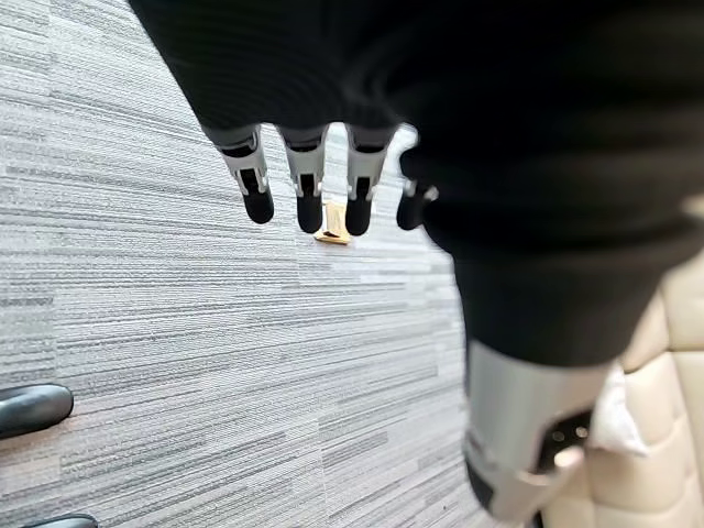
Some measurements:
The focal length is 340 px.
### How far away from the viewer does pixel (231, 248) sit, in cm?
69.1cm

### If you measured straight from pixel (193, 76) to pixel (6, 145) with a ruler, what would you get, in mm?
660mm

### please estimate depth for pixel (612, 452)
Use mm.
1103mm

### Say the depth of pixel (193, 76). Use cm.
7.4cm

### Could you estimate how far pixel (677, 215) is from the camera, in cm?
4.8cm

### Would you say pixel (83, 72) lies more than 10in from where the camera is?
Yes

